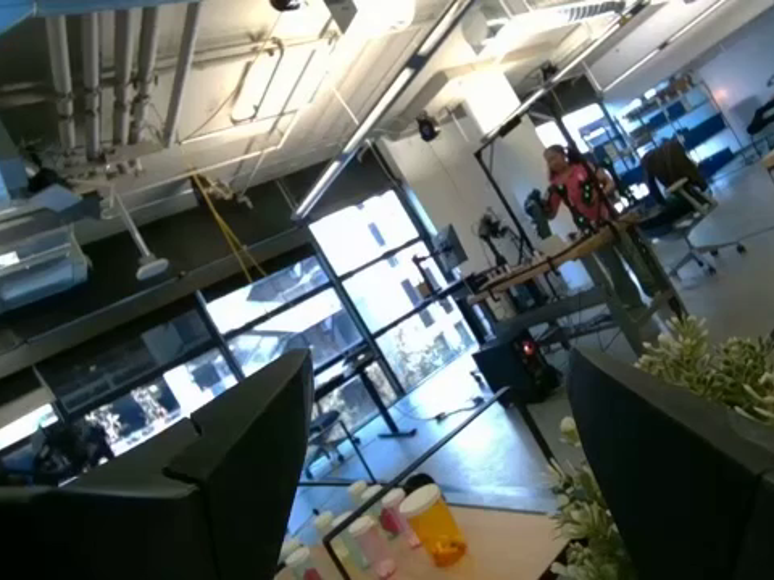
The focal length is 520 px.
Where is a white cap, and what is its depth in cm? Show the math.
Position in the image: (426, 497)
Edge pixels: (401, 513), (438, 488)
Apparent size = √((438 − 401)² + (513 − 488)²) = 45 px
True size ≈ 4.5 cm
Distance from the camera = focal length × true size ÷ apparent size = 520 × 4.5 ÷ 45 = 52.0 cm
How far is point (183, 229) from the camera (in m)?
3.803
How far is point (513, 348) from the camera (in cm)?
366.9
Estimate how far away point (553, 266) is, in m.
3.348
